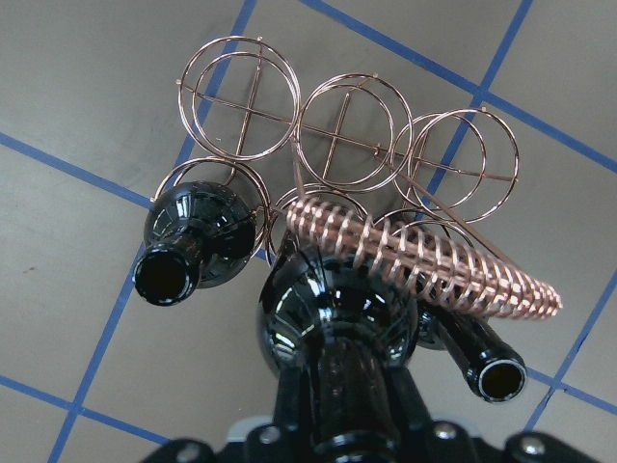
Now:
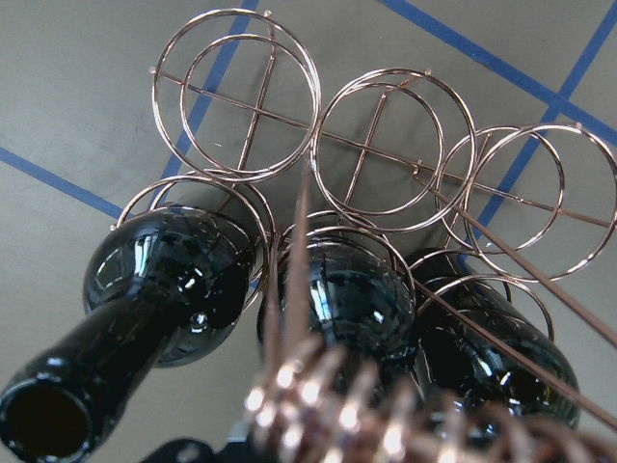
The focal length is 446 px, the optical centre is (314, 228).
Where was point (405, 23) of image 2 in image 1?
[359, 38]
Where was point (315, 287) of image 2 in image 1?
hidden
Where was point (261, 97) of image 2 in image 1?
[252, 100]
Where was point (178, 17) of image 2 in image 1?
[182, 40]
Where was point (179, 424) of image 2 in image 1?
[196, 375]
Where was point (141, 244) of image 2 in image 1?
[180, 202]
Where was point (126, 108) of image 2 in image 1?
[143, 114]
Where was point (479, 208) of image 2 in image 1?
[427, 180]
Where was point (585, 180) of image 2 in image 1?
[507, 153]
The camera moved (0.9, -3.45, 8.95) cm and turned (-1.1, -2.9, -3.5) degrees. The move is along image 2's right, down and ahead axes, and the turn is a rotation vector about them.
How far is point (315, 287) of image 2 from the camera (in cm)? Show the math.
Match in image 1: hidden, so can't triangulate
Depth by eye ≈ 18.4 cm
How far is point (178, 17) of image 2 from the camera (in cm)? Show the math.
Match in image 1: (182, 40)
Lens distortion: small
With the camera's turn undone = (182, 40) rotated by (1.1, 2.9, 3.5) degrees = (217, 25)
Parallax in x = 217 - 178 = 39 px
Pixels from centre = 217 - 314 = -97 px
Depth = (focal length × move right - pixels from centre × move ahead) / parallax = (446 × 0.9 - (-97) × 8.95) / 39 = (401.4 - (-868.15)) / 39 = 1269.55 / 39 = 32.6 cm
